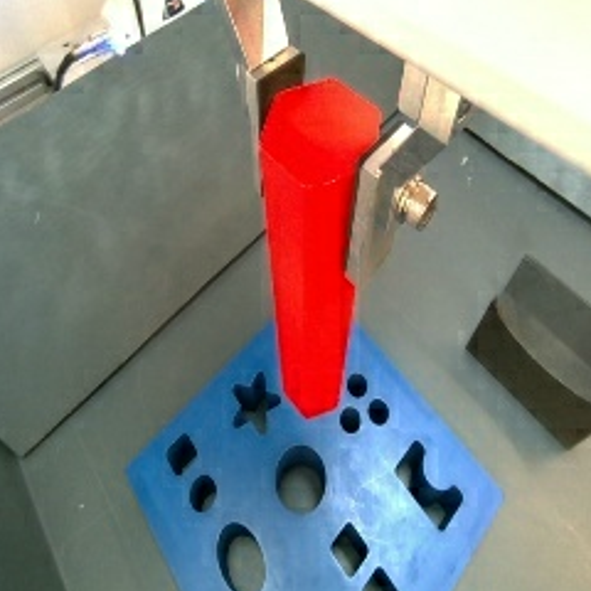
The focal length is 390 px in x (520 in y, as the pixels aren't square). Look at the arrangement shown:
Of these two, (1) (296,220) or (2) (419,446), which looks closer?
(1) (296,220)

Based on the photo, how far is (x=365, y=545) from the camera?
0.307 metres

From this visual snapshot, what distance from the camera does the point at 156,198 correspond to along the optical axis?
417mm

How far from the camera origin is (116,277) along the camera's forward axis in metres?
0.407

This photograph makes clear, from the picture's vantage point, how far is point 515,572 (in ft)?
1.111

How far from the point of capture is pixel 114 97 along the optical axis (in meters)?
0.358

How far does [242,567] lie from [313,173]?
1.021 feet

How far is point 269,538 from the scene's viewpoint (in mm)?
308

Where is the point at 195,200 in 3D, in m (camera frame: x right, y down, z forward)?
(-0.115, -0.082, 0.445)

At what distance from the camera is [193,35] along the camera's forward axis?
0.406 meters

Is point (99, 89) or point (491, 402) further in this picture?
point (491, 402)

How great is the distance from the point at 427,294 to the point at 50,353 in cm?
41.3

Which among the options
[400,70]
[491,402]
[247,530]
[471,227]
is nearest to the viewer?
[247,530]

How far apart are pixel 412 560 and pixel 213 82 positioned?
405mm

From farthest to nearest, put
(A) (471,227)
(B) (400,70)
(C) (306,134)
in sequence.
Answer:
(B) (400,70), (A) (471,227), (C) (306,134)

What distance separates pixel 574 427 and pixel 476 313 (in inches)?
5.02

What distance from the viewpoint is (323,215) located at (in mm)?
128

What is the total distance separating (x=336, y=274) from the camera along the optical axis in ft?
0.502

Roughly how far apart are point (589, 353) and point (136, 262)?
49.2cm

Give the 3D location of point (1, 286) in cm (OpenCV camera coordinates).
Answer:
(-26.3, -0.6, 33.9)

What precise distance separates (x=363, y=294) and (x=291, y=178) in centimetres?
35.2

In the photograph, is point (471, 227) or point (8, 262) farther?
point (471, 227)

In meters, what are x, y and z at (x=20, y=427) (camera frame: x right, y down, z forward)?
(-0.274, 0.099, 0.379)
